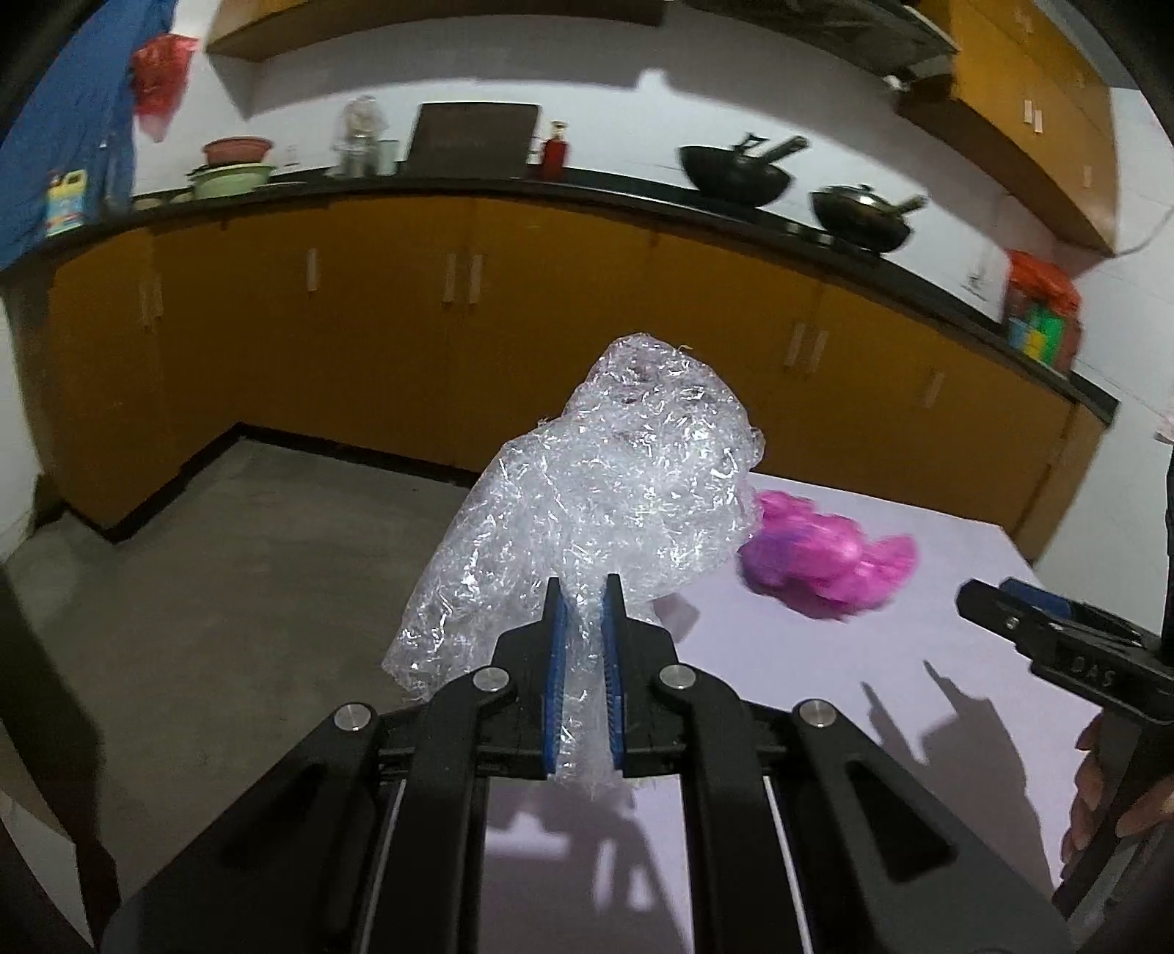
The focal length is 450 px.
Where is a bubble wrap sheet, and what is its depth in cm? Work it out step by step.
Position in the image: (633, 485)
Edge pixels: (476, 483), (668, 593)
Size in pixels = √((668 − 476)² + (593 − 483)²) = 221 px
Physical size ≈ 6.7 cm
Distance from the camera = focal length × physical size ÷ size in pixels = 450 × 6.7 ÷ 221 = 13.6 cm
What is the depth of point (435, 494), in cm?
112.8
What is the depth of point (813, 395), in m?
0.940
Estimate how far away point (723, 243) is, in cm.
79.4
